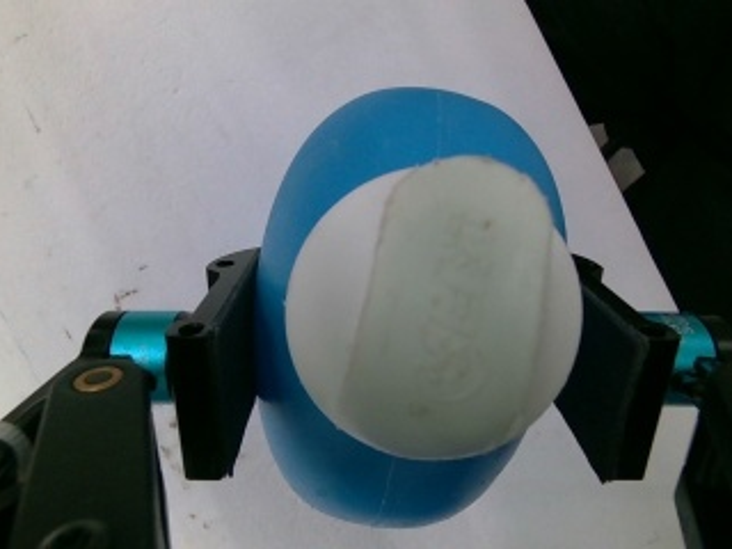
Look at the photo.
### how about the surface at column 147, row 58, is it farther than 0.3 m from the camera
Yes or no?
no

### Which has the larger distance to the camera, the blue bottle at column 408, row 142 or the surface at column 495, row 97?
surface at column 495, row 97

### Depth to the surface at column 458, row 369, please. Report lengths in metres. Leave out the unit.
0.066

